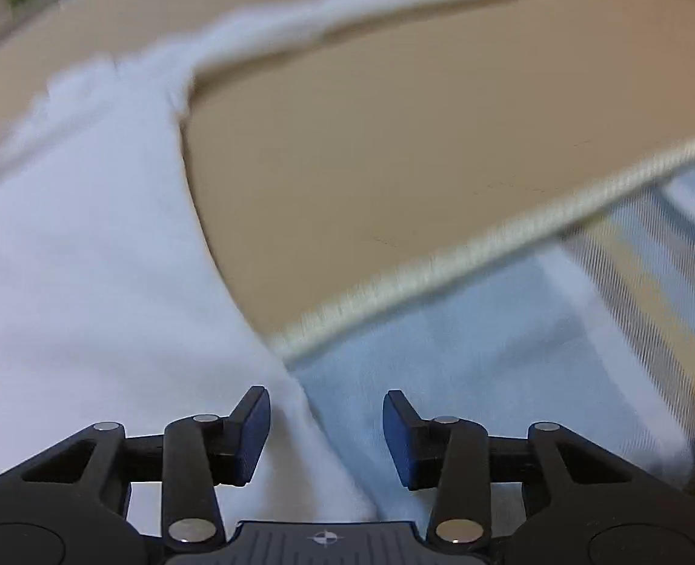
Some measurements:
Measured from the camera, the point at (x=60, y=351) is 19 cm away.
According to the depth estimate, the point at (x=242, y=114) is 30 cm from the camera.
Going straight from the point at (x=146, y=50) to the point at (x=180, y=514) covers 55 cm.
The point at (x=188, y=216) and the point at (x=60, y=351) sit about 10 cm from each other.
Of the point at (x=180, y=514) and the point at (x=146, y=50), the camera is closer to the point at (x=180, y=514).
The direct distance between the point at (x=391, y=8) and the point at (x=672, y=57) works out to 26 cm.
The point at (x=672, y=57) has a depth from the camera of 27 cm.
